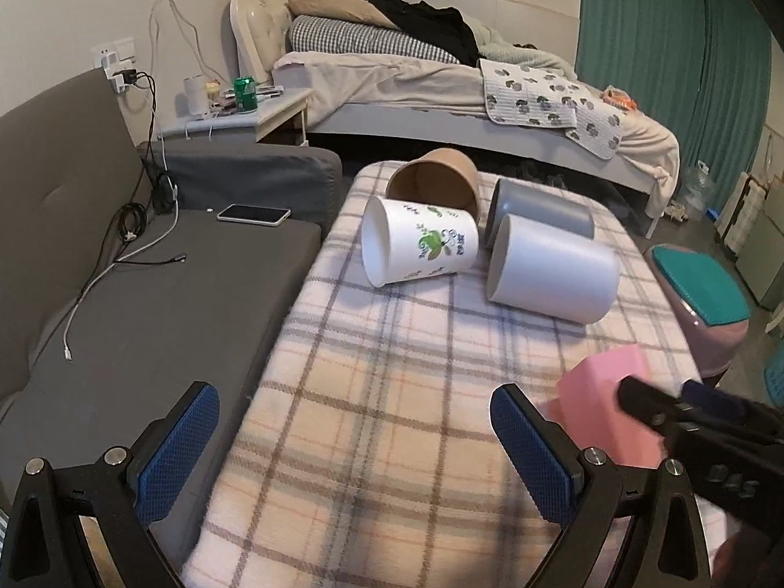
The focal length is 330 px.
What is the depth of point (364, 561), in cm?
12.7
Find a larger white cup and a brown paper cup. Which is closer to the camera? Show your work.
Larger white cup: pixel (408, 240), depth ≈ 23.0 cm
Brown paper cup: pixel (445, 179), depth ≈ 28.2 cm
Depths: 23.0 < 28.2
Closer: larger white cup
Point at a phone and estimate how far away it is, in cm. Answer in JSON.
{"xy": [235, 213], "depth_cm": 72.5}
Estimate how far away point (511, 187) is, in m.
0.266
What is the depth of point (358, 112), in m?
1.231
